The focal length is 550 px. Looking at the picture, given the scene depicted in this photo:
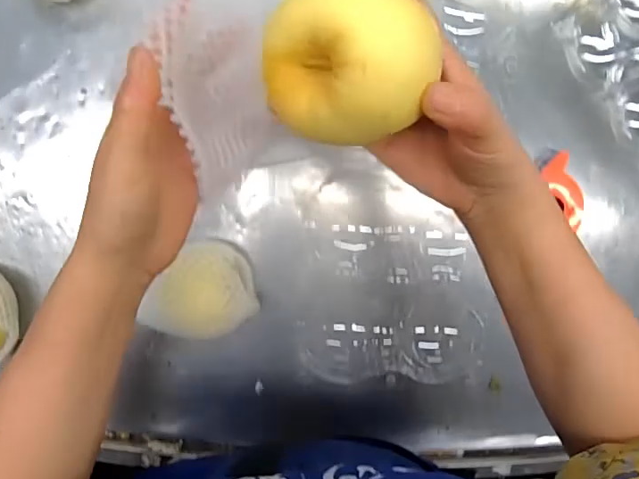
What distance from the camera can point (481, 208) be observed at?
302 mm

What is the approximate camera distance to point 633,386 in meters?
0.289

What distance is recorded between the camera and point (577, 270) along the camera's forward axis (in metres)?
0.290

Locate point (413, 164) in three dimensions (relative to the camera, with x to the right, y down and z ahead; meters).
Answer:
(0.052, -0.041, 0.300)

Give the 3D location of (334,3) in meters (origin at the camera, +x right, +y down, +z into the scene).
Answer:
(0.006, -0.094, 0.204)

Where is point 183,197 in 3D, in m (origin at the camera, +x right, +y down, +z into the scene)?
(-0.072, -0.022, 0.283)

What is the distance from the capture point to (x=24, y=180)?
48.2 centimetres

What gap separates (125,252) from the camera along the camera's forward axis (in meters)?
0.259

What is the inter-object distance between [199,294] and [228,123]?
178mm

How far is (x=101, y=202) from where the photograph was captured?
0.795 feet

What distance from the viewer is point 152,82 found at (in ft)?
0.724

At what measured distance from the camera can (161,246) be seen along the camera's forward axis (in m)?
0.282

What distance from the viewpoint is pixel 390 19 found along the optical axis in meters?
0.205
